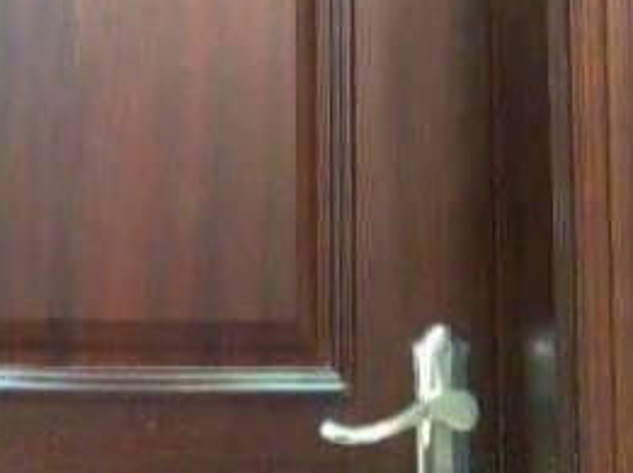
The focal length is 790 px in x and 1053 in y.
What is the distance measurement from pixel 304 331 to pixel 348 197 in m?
0.091

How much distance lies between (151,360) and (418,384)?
8.57 inches

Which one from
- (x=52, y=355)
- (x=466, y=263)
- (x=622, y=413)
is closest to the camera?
(x=622, y=413)

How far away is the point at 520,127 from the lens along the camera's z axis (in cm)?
65.7

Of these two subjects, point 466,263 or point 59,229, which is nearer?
point 59,229

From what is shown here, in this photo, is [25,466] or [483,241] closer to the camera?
[25,466]

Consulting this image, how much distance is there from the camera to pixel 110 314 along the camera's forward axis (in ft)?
2.081

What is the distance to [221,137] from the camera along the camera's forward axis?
0.665 m

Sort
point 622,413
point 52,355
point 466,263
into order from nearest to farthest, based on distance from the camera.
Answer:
point 622,413 < point 52,355 < point 466,263

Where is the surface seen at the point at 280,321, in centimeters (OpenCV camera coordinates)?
(-3.2, 5.3, 65.9)

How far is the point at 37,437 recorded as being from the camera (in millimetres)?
613

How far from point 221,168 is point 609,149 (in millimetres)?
284

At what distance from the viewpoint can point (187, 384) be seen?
640mm

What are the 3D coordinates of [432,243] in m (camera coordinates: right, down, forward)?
(0.092, 0.005, 0.686)

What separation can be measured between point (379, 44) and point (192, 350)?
25.0 centimetres

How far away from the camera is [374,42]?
2.275 ft

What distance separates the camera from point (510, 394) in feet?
2.168

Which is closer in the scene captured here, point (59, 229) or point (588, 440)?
point (588, 440)

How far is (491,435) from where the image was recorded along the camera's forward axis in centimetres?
67.1

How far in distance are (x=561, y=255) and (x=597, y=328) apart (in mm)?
46

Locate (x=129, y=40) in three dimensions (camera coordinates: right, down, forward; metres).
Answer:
(-0.159, -0.126, 0.659)

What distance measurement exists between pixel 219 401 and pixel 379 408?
13.1 cm

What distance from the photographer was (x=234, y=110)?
669mm
